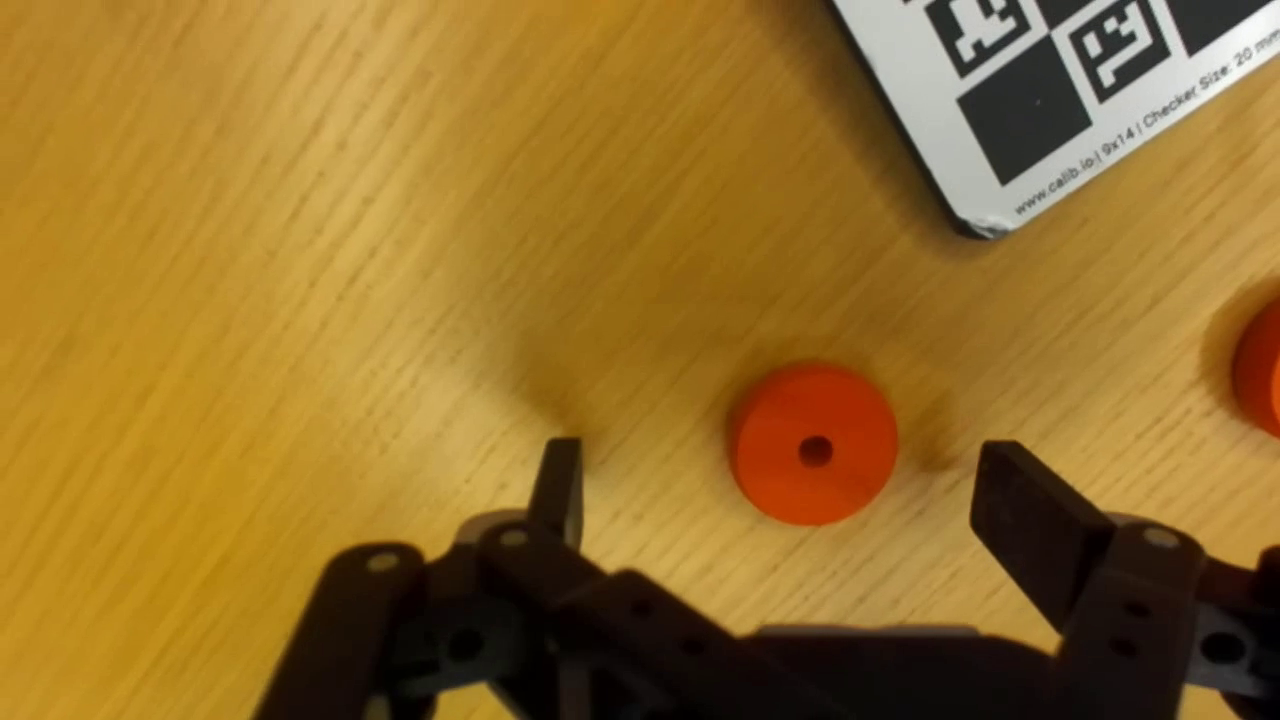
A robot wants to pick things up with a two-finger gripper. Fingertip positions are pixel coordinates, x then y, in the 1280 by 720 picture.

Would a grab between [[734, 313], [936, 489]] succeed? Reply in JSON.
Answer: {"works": true}

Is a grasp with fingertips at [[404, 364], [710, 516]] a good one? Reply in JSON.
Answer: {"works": false, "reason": "misses"}

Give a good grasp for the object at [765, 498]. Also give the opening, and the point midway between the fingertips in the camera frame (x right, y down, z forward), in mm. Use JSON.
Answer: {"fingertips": [[692, 500], [927, 370]], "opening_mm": 59, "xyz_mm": [37, 16, 164]}

